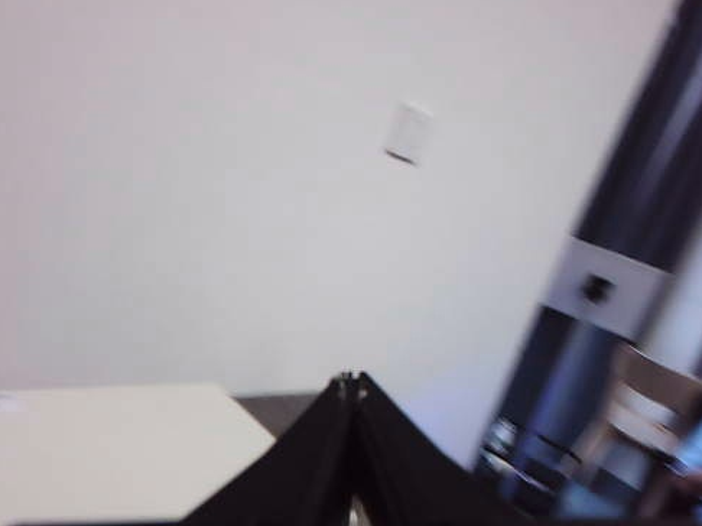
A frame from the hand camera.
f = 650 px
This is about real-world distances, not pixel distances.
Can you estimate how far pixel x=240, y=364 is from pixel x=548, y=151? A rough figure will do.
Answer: Pixel x=240, y=364 lies at a distance from pixel x=548, y=151 of about 0.8 m.
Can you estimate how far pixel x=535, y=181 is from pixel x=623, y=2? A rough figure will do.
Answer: Pixel x=535, y=181 lies at a distance from pixel x=623, y=2 of about 0.4 m.
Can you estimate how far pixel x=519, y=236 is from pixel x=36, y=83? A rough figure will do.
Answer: Pixel x=519, y=236 lies at a distance from pixel x=36, y=83 of about 1.0 m.
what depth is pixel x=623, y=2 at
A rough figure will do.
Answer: The camera's distance to pixel x=623, y=2 comes out to 1.3 m.
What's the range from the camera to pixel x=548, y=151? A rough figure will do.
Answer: From the viewpoint of this photo, pixel x=548, y=151 is 1.3 m away.
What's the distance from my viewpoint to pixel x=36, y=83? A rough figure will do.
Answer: Seen from the camera, pixel x=36, y=83 lies at a depth of 0.7 m.
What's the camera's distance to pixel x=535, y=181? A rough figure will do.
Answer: Pixel x=535, y=181 sits 1.3 m from the camera.
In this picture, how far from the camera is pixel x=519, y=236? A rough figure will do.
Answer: Along the camera's viewing axis, pixel x=519, y=236 is 1.4 m out.
